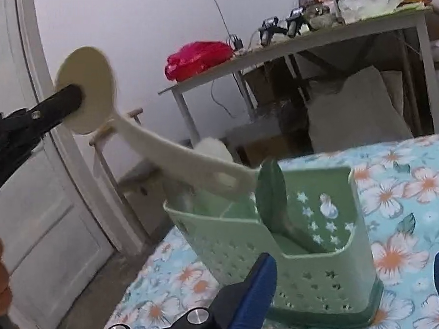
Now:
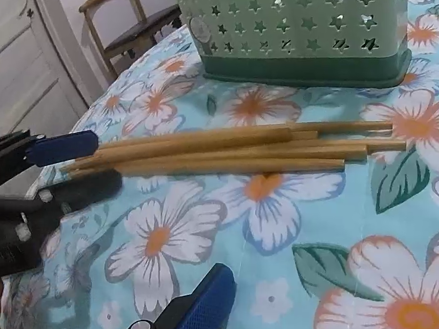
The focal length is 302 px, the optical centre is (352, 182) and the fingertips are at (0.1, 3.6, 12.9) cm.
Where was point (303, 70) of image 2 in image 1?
[303, 318]
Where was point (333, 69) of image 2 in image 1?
[323, 319]
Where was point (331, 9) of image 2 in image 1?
[315, 291]
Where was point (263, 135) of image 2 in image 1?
out of view
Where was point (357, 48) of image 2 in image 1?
[338, 309]
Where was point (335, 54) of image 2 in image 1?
[323, 311]
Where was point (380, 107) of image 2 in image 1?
out of view
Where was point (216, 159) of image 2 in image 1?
out of view
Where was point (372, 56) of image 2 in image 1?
[349, 312]
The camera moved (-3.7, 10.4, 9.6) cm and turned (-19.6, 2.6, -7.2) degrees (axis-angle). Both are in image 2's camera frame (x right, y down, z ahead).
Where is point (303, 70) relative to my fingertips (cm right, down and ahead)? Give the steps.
In image 1: (303, 318)
Lens distortion: too large to triangulate
Depth: about 19.7 cm
Right of the camera: about -3.4 cm
Down from the camera: about -7.8 cm
From the fingertips = (right, down, depth) - fingertips = (-3.4, -7.8, 19.7) - (0.1, 3.6, 12.9) = (-3.5, -11.4, 6.8) cm
Between the fingers? no
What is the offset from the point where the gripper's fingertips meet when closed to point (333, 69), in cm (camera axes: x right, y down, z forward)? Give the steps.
In image 1: (323, 319)
Lens distortion: too large to triangulate
Depth: about 19.1 cm
Right of the camera: about -1.3 cm
Down from the camera: about -7.6 cm
From the fingertips = (right, down, depth) - fingertips = (-1.3, -7.6, 19.1) - (0.1, 3.6, 12.9) = (-1.4, -11.2, 6.2) cm
Between the fingers? no
